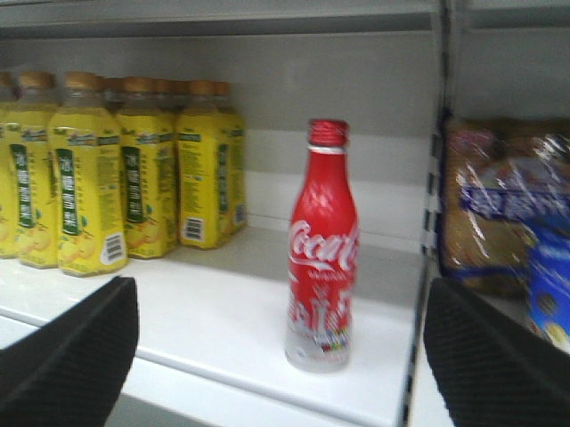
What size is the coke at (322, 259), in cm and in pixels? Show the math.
Real size ~ 18.4 cm
Edge pixels: (319, 371), (327, 119)
Size in pixels = sqrt((327 - 319)**2 + (371 - 119)**2) = 252 px
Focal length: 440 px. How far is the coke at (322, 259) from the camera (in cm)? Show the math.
Distance from the camera = focal length * real size / size in pixels = 440 * 18.4 / 252 = 32.1 cm
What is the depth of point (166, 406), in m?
0.32
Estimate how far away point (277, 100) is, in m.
0.60
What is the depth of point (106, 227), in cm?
46.7
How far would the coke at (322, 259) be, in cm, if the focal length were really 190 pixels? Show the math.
Distance from the camera = focal length * real size / size in pixels = 190 * 18.4 / 252 = 13.9 cm
